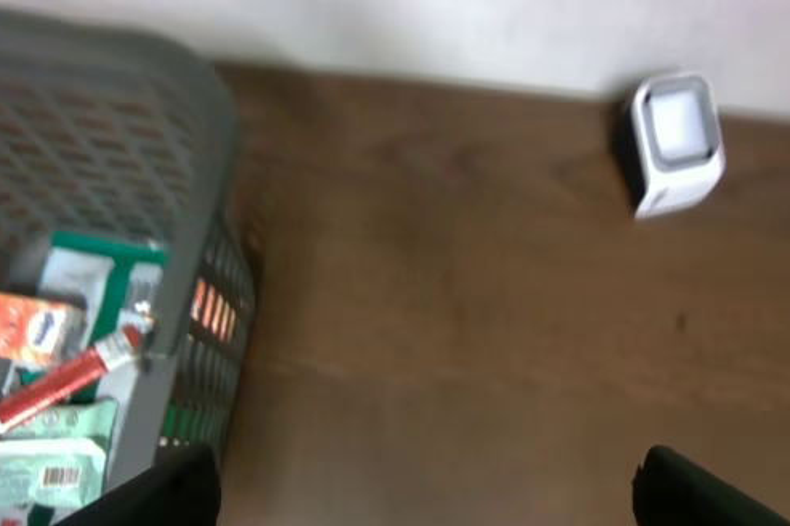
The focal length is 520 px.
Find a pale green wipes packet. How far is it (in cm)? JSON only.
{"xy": [44, 472], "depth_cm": 41.0}
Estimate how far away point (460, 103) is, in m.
0.610
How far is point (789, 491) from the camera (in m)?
0.508
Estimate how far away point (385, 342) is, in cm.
52.4
